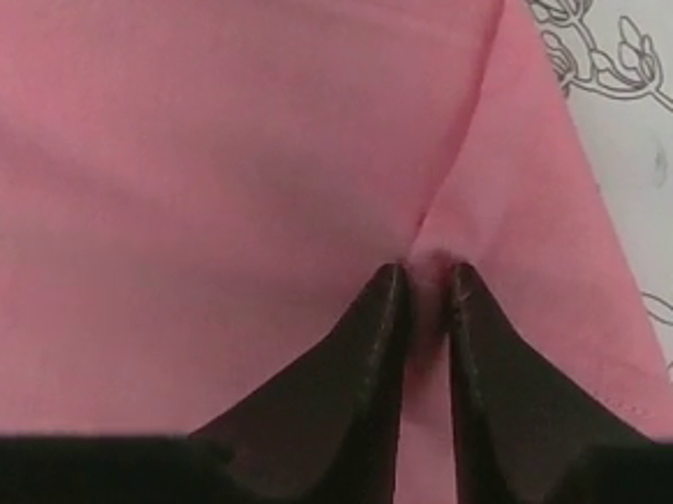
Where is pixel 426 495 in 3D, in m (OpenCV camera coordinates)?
(0.016, 0.043, 0.166)

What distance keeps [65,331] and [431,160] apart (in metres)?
0.07

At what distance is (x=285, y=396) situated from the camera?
9.3cm

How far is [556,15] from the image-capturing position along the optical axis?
141 millimetres

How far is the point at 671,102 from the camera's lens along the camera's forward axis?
14.6 cm

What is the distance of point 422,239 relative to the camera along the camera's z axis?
0.15 m

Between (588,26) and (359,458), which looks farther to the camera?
(588,26)

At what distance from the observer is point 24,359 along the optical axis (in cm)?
15.8

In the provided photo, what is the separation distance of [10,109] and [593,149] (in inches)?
3.66

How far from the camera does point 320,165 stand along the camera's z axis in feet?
0.48

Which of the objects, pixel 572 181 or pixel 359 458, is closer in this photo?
pixel 359 458

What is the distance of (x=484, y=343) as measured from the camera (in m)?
0.11

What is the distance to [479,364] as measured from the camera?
100 mm

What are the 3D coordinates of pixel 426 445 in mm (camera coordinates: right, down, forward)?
(16, 34, 163)

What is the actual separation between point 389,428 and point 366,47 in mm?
59

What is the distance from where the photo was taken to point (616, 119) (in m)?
0.15

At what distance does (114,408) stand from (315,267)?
42mm

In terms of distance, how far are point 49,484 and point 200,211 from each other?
11.6 cm

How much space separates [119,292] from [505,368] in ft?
0.25

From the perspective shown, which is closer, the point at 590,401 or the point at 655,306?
the point at 590,401

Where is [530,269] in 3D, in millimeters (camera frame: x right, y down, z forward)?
(33, 3, 154)
